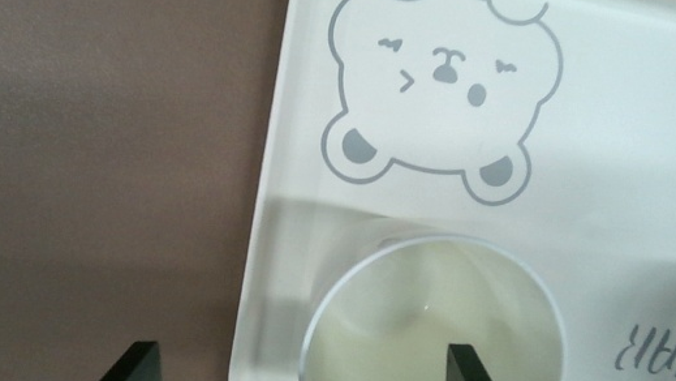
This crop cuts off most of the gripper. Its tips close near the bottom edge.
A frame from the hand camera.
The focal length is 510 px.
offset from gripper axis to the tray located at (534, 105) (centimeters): 9.7 to the right and 9.0 up
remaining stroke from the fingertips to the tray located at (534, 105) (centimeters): 6.3
